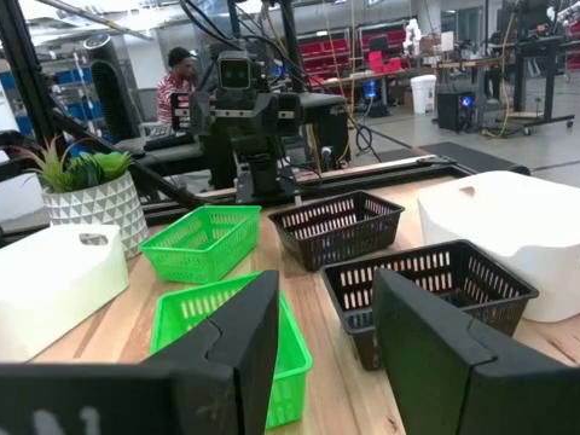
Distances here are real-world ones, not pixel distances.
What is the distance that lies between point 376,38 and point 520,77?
4.853ft

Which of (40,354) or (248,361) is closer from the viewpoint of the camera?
(248,361)

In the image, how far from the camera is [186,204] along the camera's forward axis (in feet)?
2.61

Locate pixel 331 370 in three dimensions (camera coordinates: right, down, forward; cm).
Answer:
(3.6, 13.3, 34.0)

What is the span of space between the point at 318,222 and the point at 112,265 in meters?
0.30

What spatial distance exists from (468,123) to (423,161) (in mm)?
3549

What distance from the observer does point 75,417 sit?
0.04 metres

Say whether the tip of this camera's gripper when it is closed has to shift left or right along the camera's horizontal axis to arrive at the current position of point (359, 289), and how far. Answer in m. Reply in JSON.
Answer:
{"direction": "right", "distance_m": 0.062}

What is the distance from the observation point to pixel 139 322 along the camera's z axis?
47.1 centimetres

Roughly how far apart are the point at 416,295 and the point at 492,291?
0.33 m

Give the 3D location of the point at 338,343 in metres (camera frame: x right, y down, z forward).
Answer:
(0.047, 0.121, 0.373)

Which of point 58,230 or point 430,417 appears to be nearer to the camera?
point 430,417

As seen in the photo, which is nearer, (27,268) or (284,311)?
(284,311)

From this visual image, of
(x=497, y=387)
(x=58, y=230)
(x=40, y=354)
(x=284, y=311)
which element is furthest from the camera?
(x=58, y=230)

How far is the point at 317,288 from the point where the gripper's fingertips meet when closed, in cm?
36.9

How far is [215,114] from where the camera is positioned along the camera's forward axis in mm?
566

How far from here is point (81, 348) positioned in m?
0.43

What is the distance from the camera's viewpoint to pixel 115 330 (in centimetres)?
46.0

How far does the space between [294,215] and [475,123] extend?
396.2 cm

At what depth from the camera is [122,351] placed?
421 mm

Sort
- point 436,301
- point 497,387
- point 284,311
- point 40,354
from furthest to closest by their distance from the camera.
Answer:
1. point 40,354
2. point 284,311
3. point 436,301
4. point 497,387

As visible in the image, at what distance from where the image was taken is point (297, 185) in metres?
0.79

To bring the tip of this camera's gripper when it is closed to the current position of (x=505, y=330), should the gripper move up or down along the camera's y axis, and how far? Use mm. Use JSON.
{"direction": "down", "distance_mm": 75}

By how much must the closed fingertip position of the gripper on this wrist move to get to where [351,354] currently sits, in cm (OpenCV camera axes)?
(4.5, 10.6, 24.9)

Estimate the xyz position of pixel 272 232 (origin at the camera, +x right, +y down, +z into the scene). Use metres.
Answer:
(-0.029, 0.025, 0.655)

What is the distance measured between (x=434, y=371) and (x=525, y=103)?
474.2 centimetres

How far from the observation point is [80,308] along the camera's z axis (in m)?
0.48
